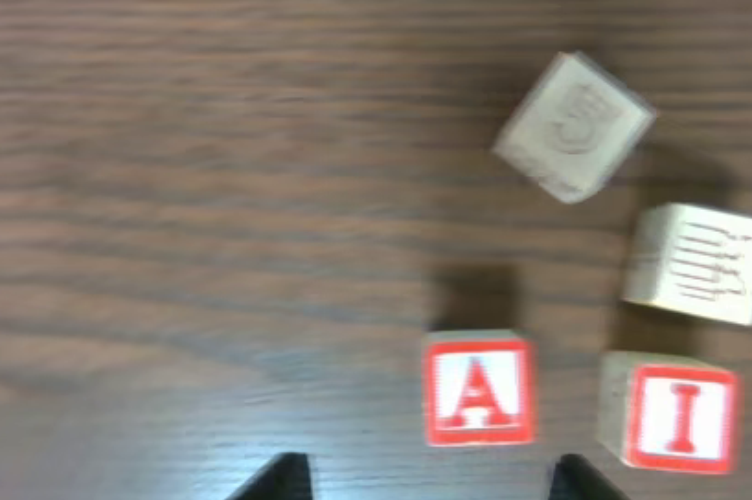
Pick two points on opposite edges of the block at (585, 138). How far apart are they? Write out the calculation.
Actual size ~ 3.2 cm
Edges: (529, 96), (618, 163)
Size in the image = sqrt((618 - 529)**2 + (163 - 96)**2) = 111 px
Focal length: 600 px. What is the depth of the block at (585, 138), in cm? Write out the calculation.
Depth = focal length * actual size / size in the image = 600 * 3.2 / 111 = 17.3 cm
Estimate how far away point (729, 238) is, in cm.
17.0
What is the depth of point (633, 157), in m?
0.20
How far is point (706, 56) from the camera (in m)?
0.20
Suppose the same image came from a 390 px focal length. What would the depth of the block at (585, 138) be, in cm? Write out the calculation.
Depth = focal length * actual size / size in the image = 390 * 3.2 / 111 = 11.2 cm
